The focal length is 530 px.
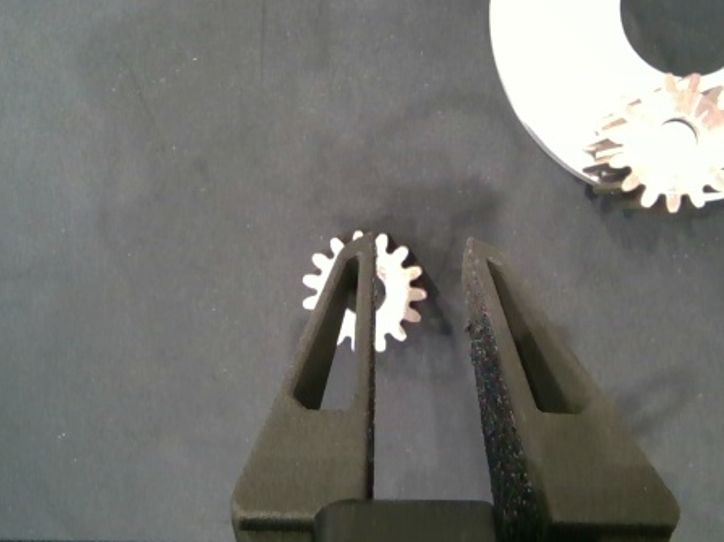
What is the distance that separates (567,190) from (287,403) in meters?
0.163

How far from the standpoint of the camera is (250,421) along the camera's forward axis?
218 millimetres

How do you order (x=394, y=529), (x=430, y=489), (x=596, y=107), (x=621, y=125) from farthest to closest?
1. (x=430, y=489)
2. (x=596, y=107)
3. (x=621, y=125)
4. (x=394, y=529)

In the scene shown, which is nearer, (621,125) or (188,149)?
(621,125)

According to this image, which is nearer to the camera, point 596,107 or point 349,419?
point 349,419

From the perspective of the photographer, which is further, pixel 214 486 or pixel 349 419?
pixel 214 486

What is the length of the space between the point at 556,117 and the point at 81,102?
0.184m

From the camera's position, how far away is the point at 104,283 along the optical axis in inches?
8.52

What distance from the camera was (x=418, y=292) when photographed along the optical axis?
184 mm

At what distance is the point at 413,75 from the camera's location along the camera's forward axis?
0.659 ft

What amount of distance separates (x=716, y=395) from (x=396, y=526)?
0.204 metres

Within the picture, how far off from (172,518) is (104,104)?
0.174m

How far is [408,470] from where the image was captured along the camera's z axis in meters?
0.217

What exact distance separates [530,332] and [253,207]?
14.1 cm

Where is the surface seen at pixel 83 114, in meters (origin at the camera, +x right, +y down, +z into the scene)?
(-0.111, -0.063, 0.210)

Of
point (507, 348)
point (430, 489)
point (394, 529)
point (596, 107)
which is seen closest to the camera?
point (394, 529)

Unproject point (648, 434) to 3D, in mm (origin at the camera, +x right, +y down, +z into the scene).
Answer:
(117, 67, 211)

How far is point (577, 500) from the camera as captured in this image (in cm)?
6.6

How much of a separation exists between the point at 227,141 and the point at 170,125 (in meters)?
0.023

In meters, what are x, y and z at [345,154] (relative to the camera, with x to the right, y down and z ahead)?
(-0.006, -0.046, 0.205)

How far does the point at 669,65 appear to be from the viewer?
19.1 cm

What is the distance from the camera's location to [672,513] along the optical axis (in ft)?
0.212

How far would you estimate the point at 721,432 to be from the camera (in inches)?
8.25
